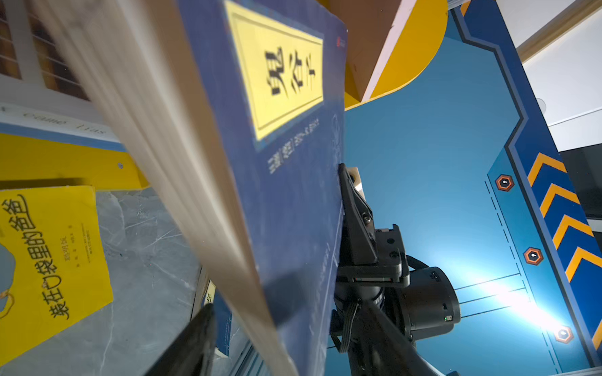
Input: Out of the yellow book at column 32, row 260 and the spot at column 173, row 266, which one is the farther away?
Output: the spot at column 173, row 266
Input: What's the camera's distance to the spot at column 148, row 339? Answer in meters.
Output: 0.330 meters
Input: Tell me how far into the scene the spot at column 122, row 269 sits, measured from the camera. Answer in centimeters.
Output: 32.1 centimeters
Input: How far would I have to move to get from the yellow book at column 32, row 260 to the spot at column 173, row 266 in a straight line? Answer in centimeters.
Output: 21.6 centimeters
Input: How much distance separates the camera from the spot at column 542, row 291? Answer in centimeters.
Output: 64.6 centimeters
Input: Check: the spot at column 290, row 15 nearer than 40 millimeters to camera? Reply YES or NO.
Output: NO
